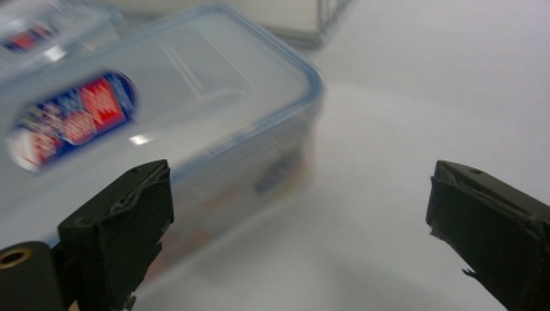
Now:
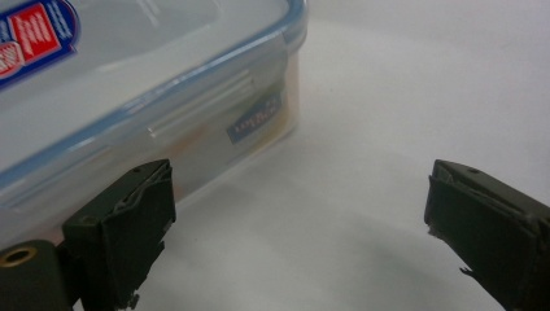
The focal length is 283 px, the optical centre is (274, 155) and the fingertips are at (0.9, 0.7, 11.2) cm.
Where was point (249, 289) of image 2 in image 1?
out of view
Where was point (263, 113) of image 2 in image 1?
[286, 170]
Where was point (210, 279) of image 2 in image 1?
out of view
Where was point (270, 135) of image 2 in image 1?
[290, 188]
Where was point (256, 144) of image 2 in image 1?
[277, 195]
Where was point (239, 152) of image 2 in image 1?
[262, 202]
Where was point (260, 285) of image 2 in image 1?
out of view
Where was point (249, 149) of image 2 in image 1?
[271, 200]
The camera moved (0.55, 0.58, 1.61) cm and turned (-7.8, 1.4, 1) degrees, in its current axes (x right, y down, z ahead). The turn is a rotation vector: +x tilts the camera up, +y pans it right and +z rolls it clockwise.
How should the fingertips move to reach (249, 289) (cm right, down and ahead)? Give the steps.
In image 1: out of view, so can't triangulate
Estimated depth ≈ 12.1 cm
Right of the camera = (x - centre x) × depth / focal length = (249 - 274) × 12.1 / 283 = -1.1 cm
Down from the camera = (y - centre y) × depth / focal length = (289 - 155) × 12.1 / 283 = 5.7 cm
Offset = (right, down, depth) - fingertips = (-1.1, 5.7, 12.1) - (0.9, 0.7, 11.2) = (-2.0, 5.0, 0.9) cm
Is that point where the fingertips would close? no
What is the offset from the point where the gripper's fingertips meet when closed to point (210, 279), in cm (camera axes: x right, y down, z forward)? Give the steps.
In image 1: out of view, so can't triangulate
Estimated depth ≈ 12.5 cm
Right of the camera = (x - centre x) × depth / focal length = (210 - 274) × 12.5 / 283 = -2.8 cm
Down from the camera = (y - centre y) × depth / focal length = (279 - 155) × 12.5 / 283 = 5.5 cm
Offset = (right, down, depth) - fingertips = (-2.8, 5.5, 12.5) - (0.9, 0.7, 11.2) = (-3.7, 4.8, 1.3) cm
Is that point where the fingertips would close? no
